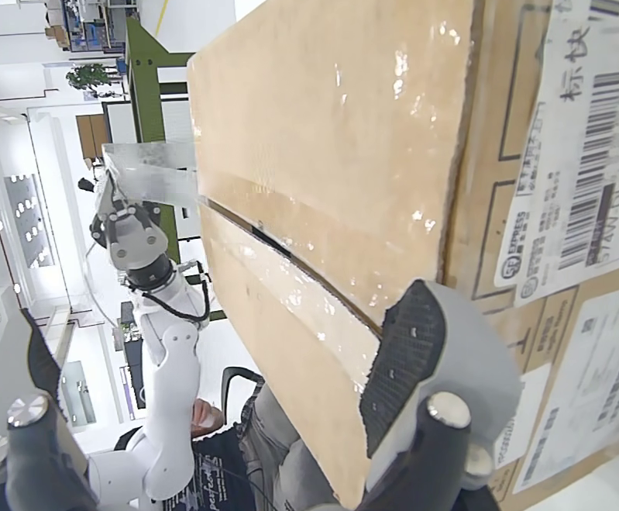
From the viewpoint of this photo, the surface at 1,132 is 230 in away.
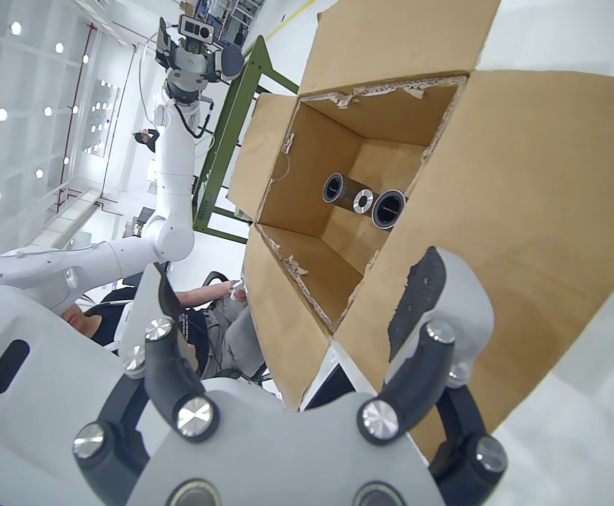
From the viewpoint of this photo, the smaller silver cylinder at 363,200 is 15 in away.
